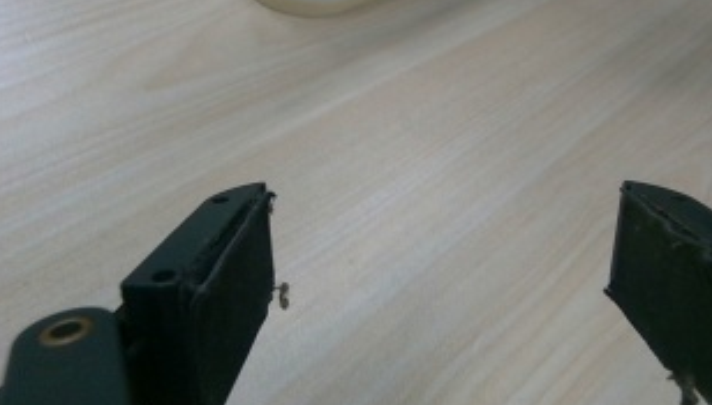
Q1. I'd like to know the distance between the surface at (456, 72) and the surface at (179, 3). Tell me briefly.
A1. Just about 0.138 meters.

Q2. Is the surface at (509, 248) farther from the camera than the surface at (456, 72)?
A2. no

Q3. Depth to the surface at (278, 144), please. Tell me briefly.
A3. Depth: 0.199 meters.

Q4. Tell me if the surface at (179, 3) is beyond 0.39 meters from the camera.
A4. no

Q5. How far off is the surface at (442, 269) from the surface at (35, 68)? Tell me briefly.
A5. Roughly 0.178 meters.

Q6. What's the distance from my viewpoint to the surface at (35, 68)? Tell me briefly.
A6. About 0.207 meters from the camera.

